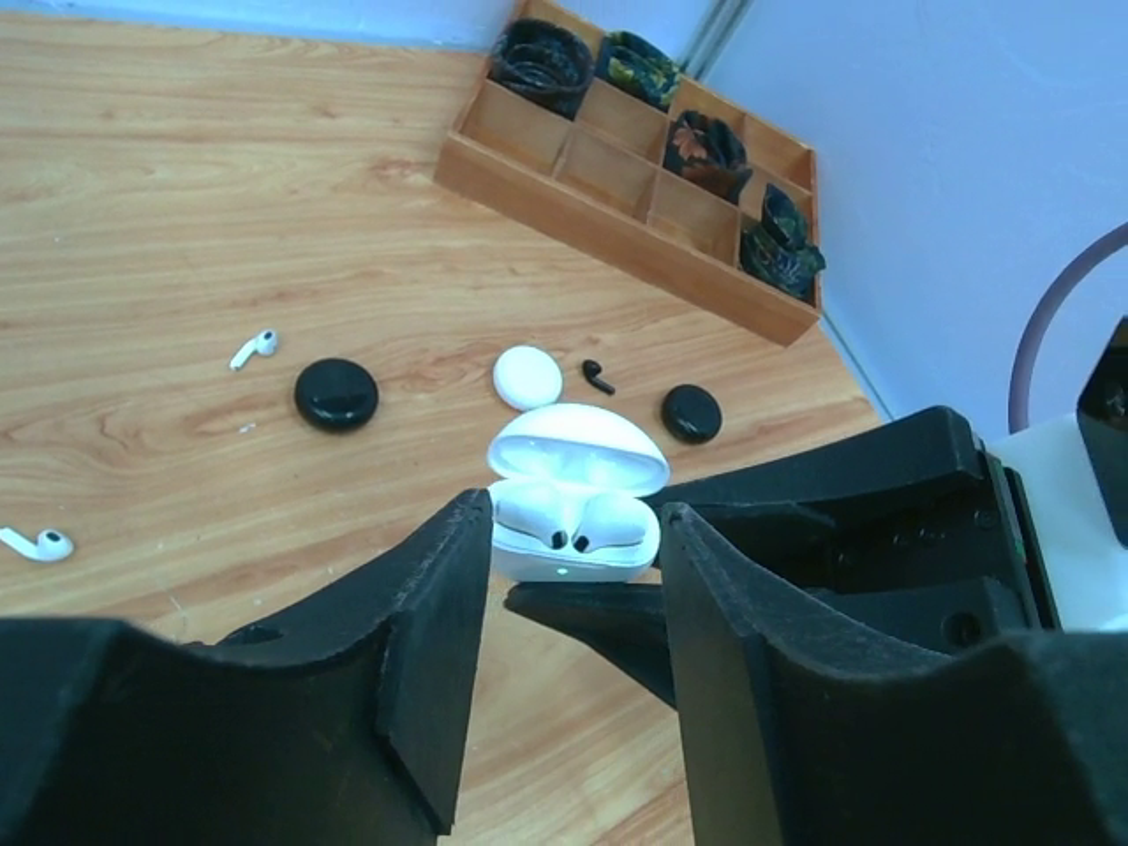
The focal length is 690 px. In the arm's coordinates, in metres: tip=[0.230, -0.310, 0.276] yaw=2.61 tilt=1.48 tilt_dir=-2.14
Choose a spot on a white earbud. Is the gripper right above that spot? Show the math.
White earbud: at (53, 545)
Spot straight below the gripper: (528, 560)
Gap right in the image: about -0.161 m
Gap up in the image: about 0.063 m
Image right, in the arm's axes = (cos(yaw), sin(yaw)) = (cos(2.61), sin(2.61)) = (-0.862, 0.507)
Image up, in the arm's axes = (-sin(yaw), cos(yaw)) = (-0.507, -0.862)
Move = gap right * image right + gap up * image up = -0.161 * (-0.862, 0.507) + 0.063 * (-0.507, -0.862) = (0.107, -0.136) m
Target = tip + move = (0.230, -0.310) + (0.107, -0.136) = (0.337, -0.446) m
Length of the move = sqrt(0.107^2 + (-0.136)^2) = 0.173 m
Lined up (within 0.02 m)? 0.173 >= 0.02, so no
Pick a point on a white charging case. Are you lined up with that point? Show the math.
White charging case: at (589, 450)
Spot straight below the gripper: (528, 560)
Gap right in the image: about 0.009 m
Gap up in the image: about 0.025 m
Image right, in the arm's axes = (cos(yaw), sin(yaw)) = (cos(2.61), sin(2.61)) = (-0.862, 0.507)
Image up, in the arm's axes = (-sin(yaw), cos(yaw)) = (-0.507, -0.862)
Move = gap right * image right + gap up * image up = 0.009 * (-0.862, 0.507) + 0.025 * (-0.507, -0.862) = (-0.020, -0.017) m
Target = tip + move = (0.230, -0.310) + (-0.020, -0.017) = (0.210, -0.327) m
Length of the move = sqrt((-0.020)^2 + (-0.017)^2) = 0.026 m
Lined up (within 0.02 m)? 0.026 >= 0.02, so no
